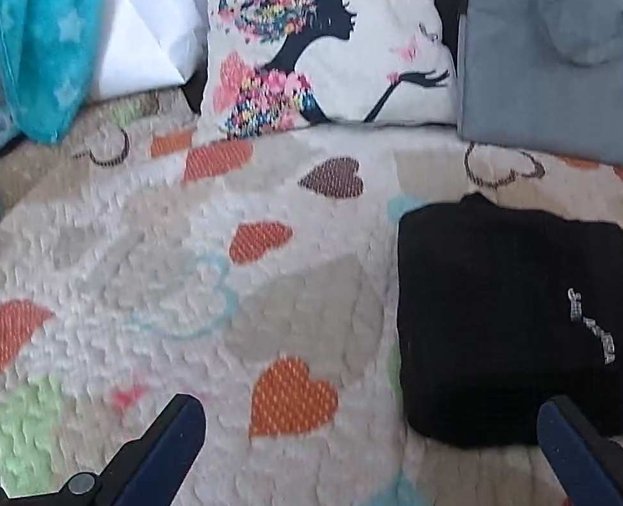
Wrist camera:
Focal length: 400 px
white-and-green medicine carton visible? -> no
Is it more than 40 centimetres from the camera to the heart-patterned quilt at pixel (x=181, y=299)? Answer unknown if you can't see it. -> no
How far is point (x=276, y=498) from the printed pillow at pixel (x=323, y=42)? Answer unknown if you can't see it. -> 48.5 centimetres
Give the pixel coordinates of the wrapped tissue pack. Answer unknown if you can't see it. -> unknown
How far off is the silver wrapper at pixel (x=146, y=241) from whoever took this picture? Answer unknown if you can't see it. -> unknown
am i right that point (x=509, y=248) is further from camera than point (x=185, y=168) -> no
